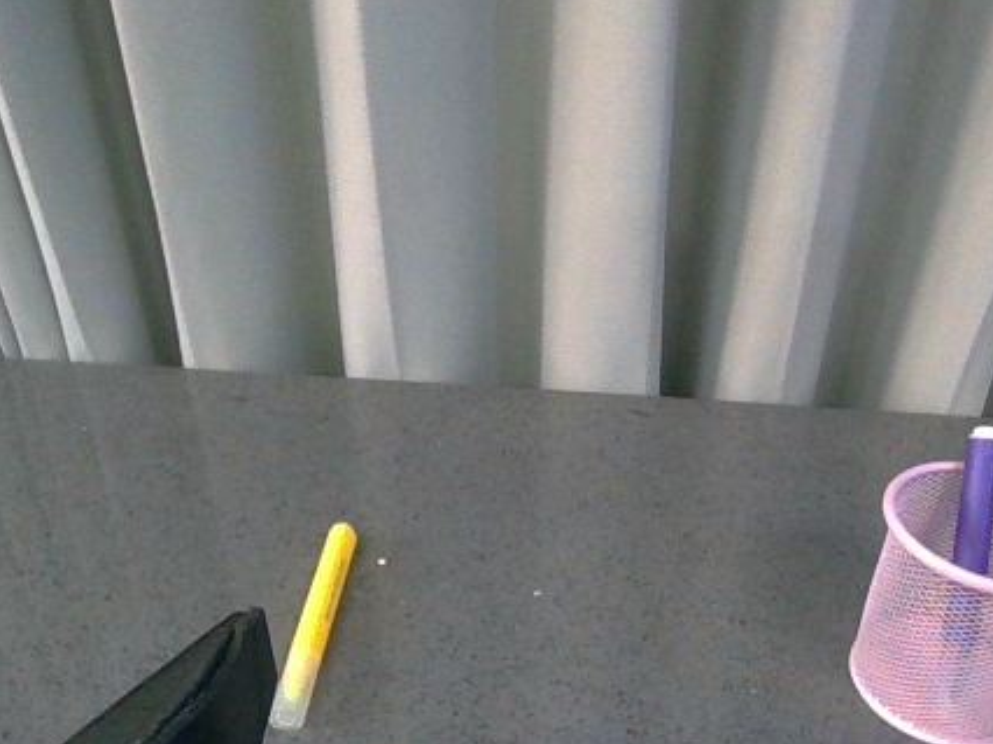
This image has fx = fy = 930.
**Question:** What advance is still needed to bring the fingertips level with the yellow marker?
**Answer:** Looks like 8.9 inches.

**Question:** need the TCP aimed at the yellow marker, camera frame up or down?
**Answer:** The answer is down.

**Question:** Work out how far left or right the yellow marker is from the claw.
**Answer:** 4.8 inches to the left, more or less.

